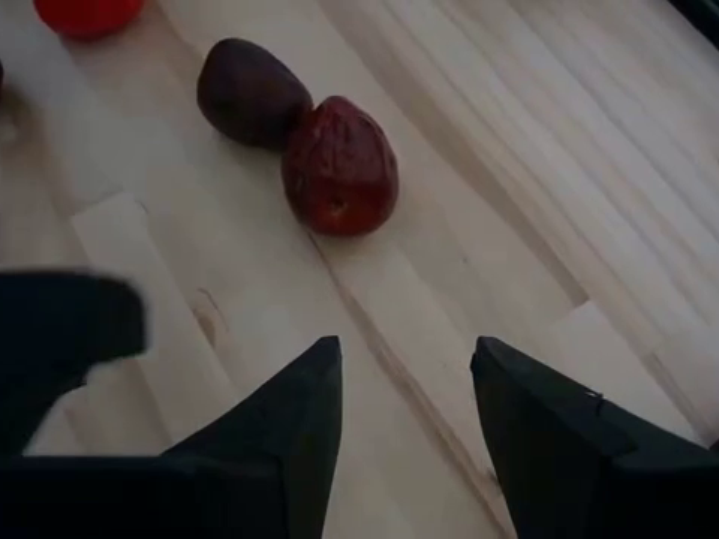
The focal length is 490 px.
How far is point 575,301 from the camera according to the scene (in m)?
0.331

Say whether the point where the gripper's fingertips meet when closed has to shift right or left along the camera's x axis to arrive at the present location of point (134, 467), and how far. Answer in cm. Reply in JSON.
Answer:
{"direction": "left", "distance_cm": 2.8}

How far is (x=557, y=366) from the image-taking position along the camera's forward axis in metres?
0.315

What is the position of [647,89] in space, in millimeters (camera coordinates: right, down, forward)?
(237, -149, 396)

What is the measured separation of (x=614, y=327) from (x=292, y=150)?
242mm

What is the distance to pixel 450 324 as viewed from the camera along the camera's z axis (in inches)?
12.62

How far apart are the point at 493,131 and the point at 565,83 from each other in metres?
0.081

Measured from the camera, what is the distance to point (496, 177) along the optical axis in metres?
0.359

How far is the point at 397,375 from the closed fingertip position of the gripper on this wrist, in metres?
0.205

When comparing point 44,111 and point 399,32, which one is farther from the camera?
point 399,32

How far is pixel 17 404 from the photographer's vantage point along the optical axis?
13.5 cm

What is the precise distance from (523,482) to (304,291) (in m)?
0.252

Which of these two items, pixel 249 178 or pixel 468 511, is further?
pixel 249 178

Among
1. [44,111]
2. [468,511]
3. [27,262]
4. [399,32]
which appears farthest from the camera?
[399,32]

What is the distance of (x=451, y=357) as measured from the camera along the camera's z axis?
0.313 meters

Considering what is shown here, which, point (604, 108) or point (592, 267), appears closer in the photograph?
point (592, 267)

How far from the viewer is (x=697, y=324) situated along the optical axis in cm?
33.0

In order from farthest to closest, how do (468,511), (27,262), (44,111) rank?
(44,111), (27,262), (468,511)

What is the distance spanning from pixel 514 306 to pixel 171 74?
1.006ft

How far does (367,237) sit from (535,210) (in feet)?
0.410

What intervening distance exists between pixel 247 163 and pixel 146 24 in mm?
153

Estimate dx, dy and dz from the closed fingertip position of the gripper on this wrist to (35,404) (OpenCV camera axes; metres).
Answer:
(-0.105, 0.019, 0.031)

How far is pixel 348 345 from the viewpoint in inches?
12.29

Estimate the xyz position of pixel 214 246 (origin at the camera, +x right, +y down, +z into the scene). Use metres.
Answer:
(-0.097, -0.016, 0.329)

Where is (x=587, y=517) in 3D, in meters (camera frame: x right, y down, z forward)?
(0.029, 0.031, 0.060)

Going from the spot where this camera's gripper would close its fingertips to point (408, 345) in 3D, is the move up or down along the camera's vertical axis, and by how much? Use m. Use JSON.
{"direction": "down", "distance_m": 0.029}

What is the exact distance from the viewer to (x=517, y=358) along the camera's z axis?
9.0 centimetres
